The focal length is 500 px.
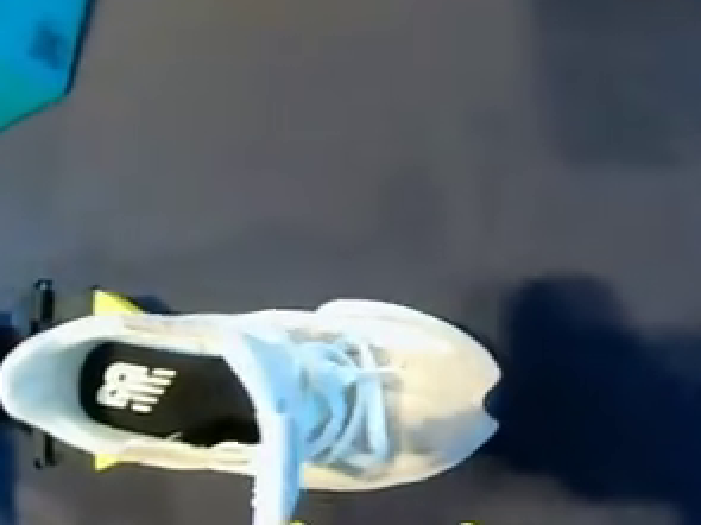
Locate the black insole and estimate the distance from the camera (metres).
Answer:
(134,393), 0.295 metres

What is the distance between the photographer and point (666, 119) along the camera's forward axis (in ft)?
0.871

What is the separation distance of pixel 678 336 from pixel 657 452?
72mm

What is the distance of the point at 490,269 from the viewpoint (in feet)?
0.941

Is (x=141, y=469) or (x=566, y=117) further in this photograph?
(x=141, y=469)

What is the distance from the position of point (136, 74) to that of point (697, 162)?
0.429 metres

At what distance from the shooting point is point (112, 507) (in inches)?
13.56

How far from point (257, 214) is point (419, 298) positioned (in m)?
0.122

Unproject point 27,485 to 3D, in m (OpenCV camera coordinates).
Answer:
(-0.321, 0.200, 0.378)

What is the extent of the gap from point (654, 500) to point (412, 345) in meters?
0.186

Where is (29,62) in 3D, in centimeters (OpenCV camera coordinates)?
(-28.7, -19.2, 36.0)

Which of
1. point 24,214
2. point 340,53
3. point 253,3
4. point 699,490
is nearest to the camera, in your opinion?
point 699,490

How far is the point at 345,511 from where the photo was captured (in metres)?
0.292

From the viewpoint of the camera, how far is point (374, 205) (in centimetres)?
31.1

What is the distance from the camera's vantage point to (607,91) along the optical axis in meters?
0.278

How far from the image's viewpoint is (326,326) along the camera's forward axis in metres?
0.242

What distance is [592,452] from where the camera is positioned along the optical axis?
256 millimetres

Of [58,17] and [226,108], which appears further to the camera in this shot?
[58,17]
